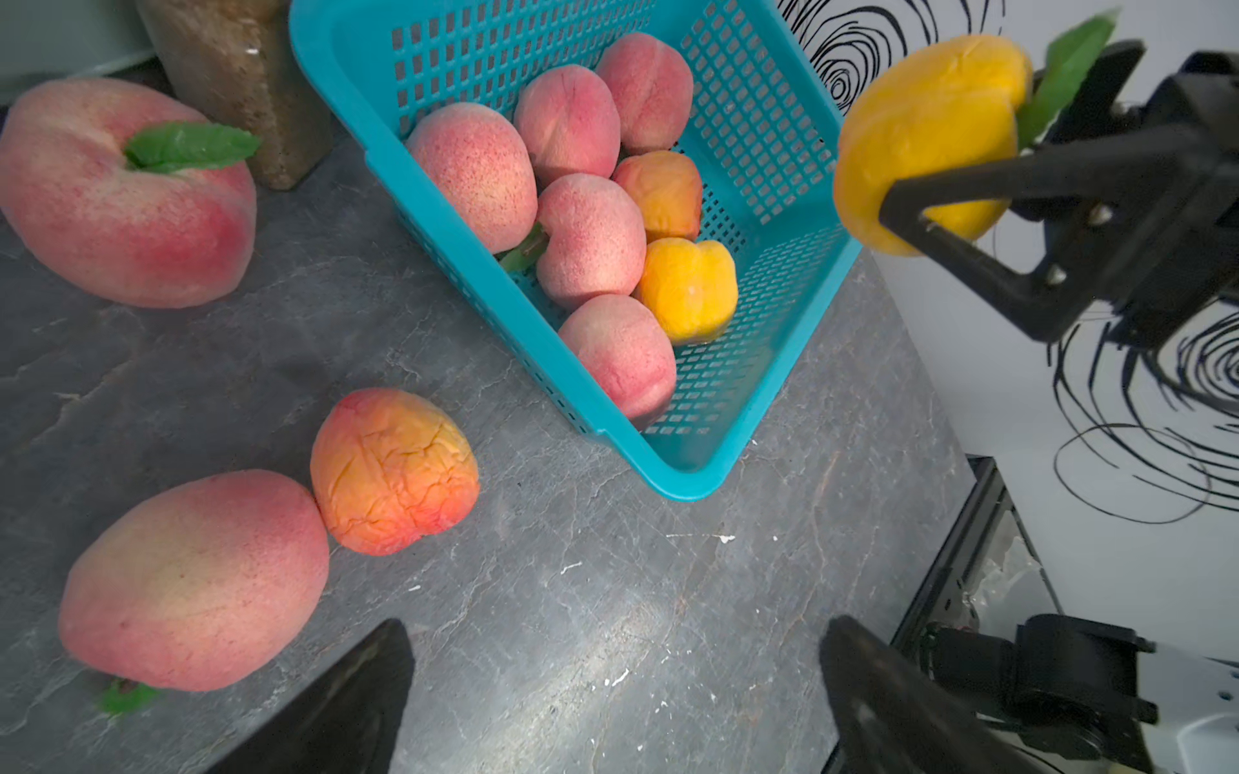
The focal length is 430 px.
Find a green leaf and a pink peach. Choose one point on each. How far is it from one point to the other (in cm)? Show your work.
Green leaf: pixel (1061, 80), depth ≈ 15.4 cm
Pink peach: pixel (194, 582), depth ≈ 14.3 cm
Difference in the image plane ≈ 34.0 cm
Depth difference = 15.4 − 14.3 = 1.1 cm
Total distance = √(difference in the image plane² + depth difference²) = √(34.0² + 1.1²) = 34.0 cm
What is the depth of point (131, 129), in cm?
16.2
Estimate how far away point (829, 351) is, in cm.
46.7
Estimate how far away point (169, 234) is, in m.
0.163
